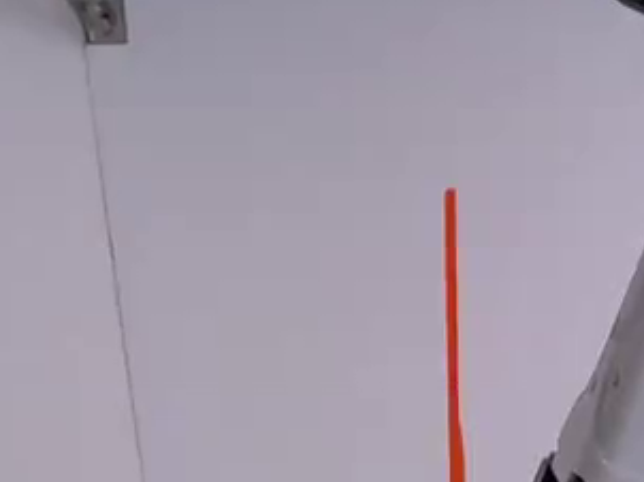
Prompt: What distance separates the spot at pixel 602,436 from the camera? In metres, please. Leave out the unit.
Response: 0.260

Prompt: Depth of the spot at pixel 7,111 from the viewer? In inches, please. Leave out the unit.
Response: 26.1

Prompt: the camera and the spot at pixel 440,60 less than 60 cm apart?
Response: No.

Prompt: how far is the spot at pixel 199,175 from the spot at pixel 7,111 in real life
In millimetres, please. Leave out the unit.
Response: 197

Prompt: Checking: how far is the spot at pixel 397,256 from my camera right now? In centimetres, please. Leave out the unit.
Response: 81.0

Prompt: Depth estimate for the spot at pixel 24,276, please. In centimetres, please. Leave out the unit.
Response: 66.9

